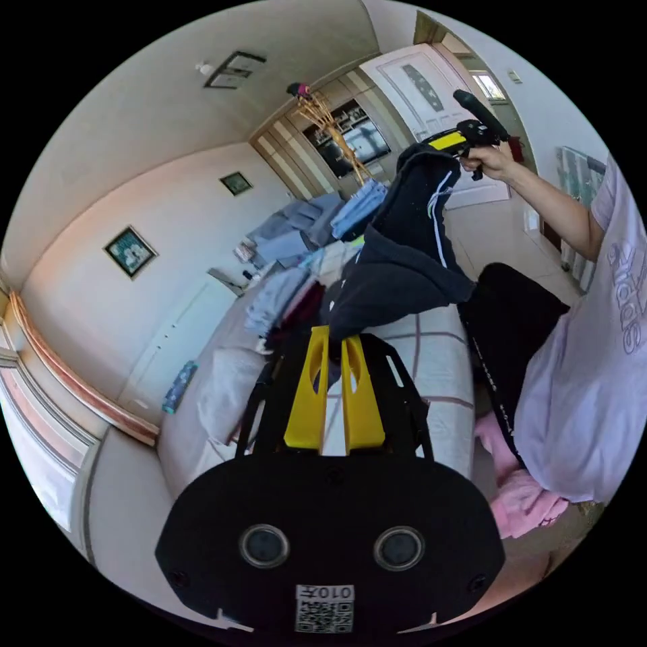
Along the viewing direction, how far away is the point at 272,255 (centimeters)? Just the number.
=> 288.4
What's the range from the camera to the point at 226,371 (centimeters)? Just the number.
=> 75.8
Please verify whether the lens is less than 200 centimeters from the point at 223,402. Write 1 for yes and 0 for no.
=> 1
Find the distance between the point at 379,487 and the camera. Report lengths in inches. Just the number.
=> 1.7
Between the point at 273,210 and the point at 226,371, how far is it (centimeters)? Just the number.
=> 405.3
